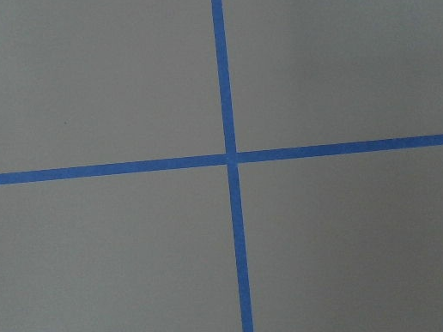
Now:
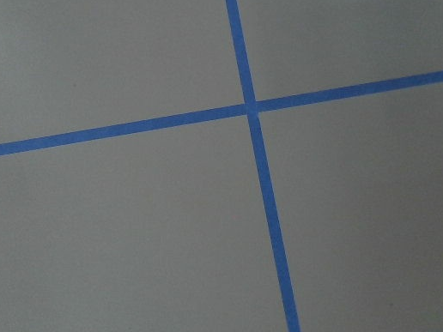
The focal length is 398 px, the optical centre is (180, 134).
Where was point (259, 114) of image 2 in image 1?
[238, 165]
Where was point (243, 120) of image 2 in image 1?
[223, 169]
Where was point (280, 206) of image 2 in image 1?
[250, 252]
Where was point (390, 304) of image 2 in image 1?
out of view
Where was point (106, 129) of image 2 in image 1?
[93, 168]
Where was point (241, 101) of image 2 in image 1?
[223, 151]
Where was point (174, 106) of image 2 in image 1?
[159, 151]
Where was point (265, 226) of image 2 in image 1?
[235, 269]
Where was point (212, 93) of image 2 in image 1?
[196, 141]
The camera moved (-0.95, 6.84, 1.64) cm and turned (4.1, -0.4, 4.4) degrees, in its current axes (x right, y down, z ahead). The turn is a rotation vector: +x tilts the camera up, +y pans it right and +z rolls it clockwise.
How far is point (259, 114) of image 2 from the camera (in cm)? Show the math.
In image 1: (238, 165)
Lens distortion: small
Without the rotation = (238, 165) rotated by (-4.1, 0.4, -4.4) degrees = (245, 189)
Parallax in y = 189 - 114 = 75 px
Pixels from centre = 189 - 134 = 55 px
Depth = (focal length * move down - pixels from centre * move ahead) / parallax = (398 * 6.84 - 55 * 1.64) / 75 = (2722.32 - 90.2) / 75 = 2632.12 / 75 = 35.1 cm
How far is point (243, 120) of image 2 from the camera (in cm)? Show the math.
In image 1: (223, 169)
Lens distortion: small
Without the rotation = (223, 169) rotated by (-4.1, 0.4, -4.4) degrees = (230, 194)
Parallax in y = 194 - 120 = 74 px
Pixels from centre = 194 - 134 = 60 px
Depth = (focal length * move down - pixels from centre * move ahead) / parallax = (398 * 6.84 - 60 * 1.64) / 74 = (2722.32 - 98.4) / 74 = 2623.92 / 74 = 35.5 cm
